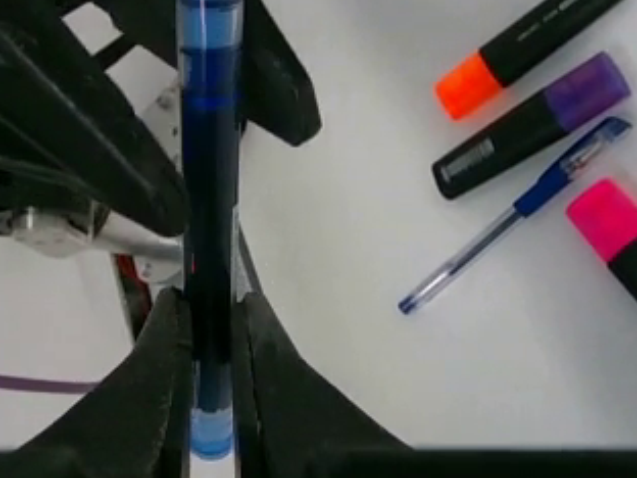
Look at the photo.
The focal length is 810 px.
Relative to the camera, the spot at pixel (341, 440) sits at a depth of 8.3 centimetres.
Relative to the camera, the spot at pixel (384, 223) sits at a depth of 47.1 centimetres.
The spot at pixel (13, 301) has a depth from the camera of 74.2 centimetres.
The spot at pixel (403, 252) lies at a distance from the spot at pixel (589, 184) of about 10.8 centimetres.
